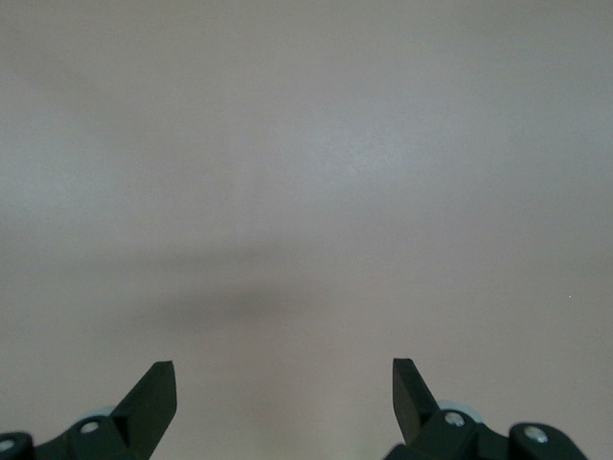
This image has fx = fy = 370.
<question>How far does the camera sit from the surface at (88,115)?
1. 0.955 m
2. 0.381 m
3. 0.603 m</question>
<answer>3. 0.603 m</answer>
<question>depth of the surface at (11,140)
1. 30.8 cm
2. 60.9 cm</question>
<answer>2. 60.9 cm</answer>
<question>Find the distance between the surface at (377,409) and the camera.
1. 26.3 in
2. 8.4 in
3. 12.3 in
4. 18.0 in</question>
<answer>1. 26.3 in</answer>
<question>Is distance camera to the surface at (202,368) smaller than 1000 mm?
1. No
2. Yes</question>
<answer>2. Yes</answer>
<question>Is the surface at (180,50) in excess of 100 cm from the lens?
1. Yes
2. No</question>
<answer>2. No</answer>
